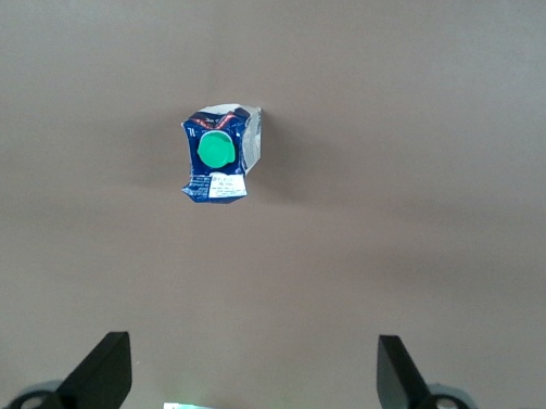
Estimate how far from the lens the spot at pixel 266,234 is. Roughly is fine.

0.61 m

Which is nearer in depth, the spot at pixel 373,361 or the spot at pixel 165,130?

the spot at pixel 165,130

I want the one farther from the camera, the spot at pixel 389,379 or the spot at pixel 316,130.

the spot at pixel 316,130

